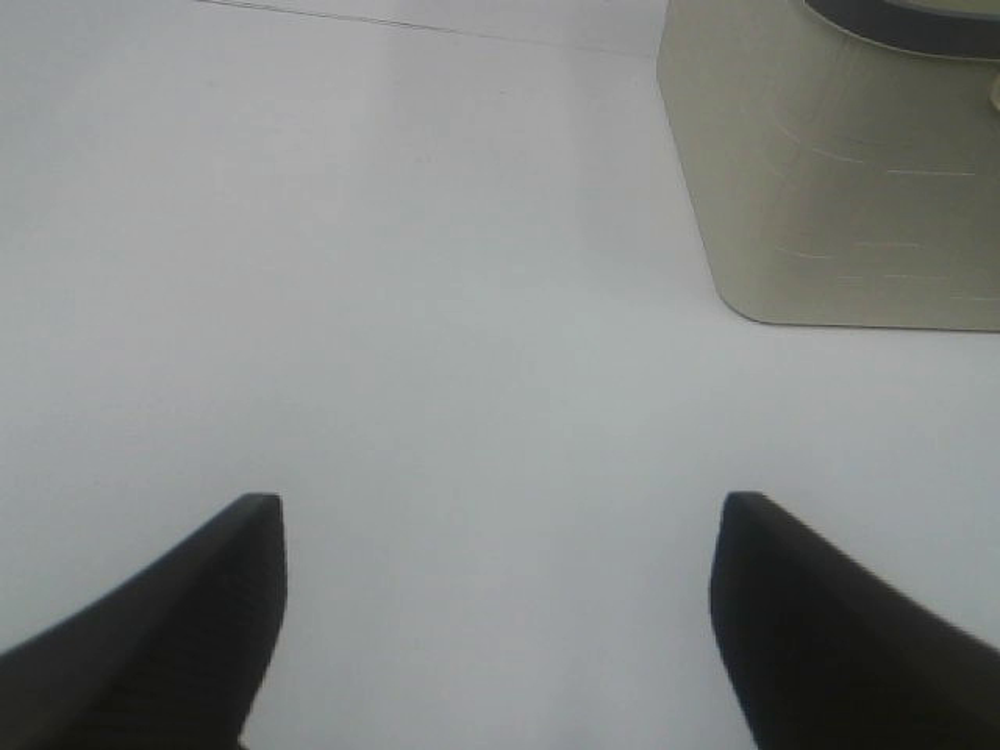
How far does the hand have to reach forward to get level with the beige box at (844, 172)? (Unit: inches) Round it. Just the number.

11

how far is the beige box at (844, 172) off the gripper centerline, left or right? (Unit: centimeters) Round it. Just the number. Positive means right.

+17

